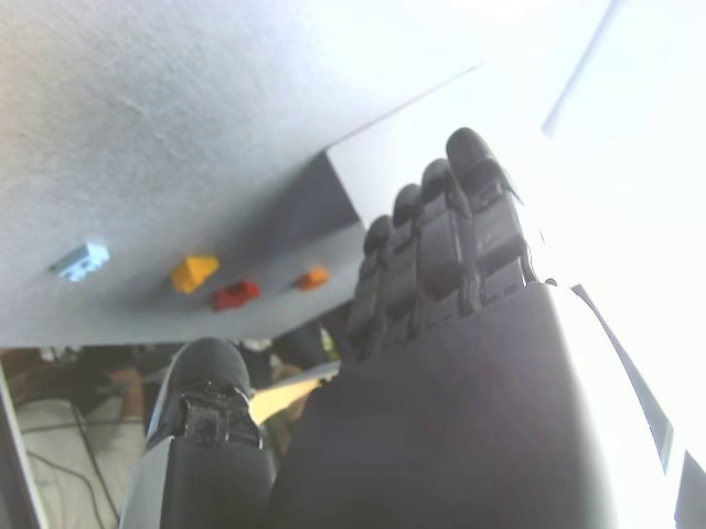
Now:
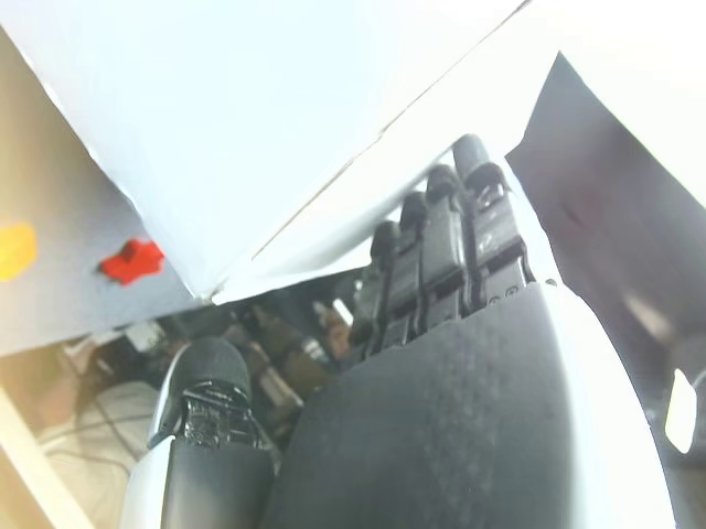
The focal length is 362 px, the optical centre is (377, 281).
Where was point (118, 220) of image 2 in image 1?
[249, 267]
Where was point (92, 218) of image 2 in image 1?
[241, 262]
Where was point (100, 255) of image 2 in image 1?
[219, 286]
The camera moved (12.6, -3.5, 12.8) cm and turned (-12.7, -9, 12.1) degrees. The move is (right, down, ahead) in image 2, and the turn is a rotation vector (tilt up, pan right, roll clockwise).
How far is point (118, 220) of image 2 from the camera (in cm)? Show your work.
Same point in image 1: (249, 267)
Lens distortion: small
With the camera's turn undone = (249, 267) rotated by (12.7, 9, -12.1) degrees = (299, 209)
Shift in x = 299 − 118 = 181 px
Pixels from centre = 299 − 377 = -78 px
Depth = (focal length × move right − pixels from centre × move ahead) / shift = (362 × 12.6 − (-78) × 12.8) / 181 = (4561.2 − (-998.4)) / 181 = 5559.6 / 181 = 30.7 cm
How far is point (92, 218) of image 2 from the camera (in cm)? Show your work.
Same point in image 1: (241, 262)
Lens distortion: small
With the camera's turn undone = (241, 262) rotated by (12.7, 9, -12.1) degrees = (290, 206)
Shift in x = 290 − 92 = 198 px
Pixels from centre = 290 − 377 = -87 px
Depth = (focal length × move right − pixels from centre × move ahead) / shift = (362 × 12.6 − (-87) × 12.8) / 198 = (4561.2 − (-1113.6)) / 198 = 5674.8 / 198 = 28.7 cm
